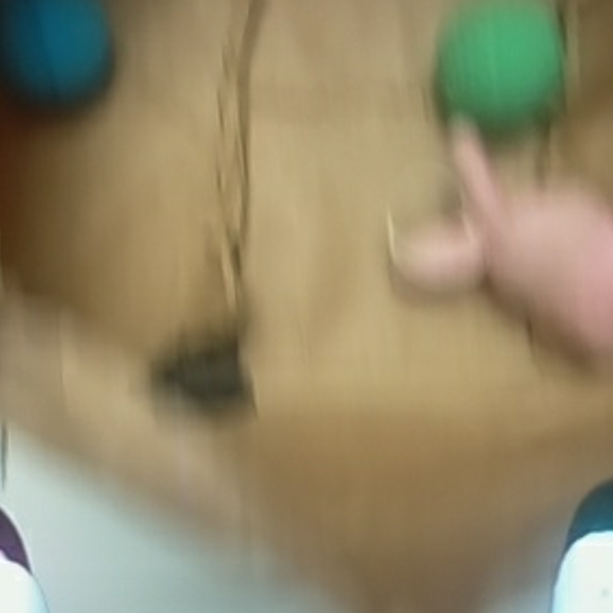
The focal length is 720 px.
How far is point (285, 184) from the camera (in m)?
0.243
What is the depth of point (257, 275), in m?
0.242
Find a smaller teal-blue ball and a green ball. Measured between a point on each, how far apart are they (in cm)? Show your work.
Smaller teal-blue ball: pixel (46, 29), depth ≈ 21.8 cm
Green ball: pixel (503, 39), depth ≈ 21.8 cm
Difference across the image ≈ 14.2 cm
Depth difference = 21.8 − 21.8 = 0.0 cm
Total distance = √(difference across the image² + depth difference²) = √(14.2² + 0.0²) = 14.2 cm
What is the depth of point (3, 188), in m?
0.237
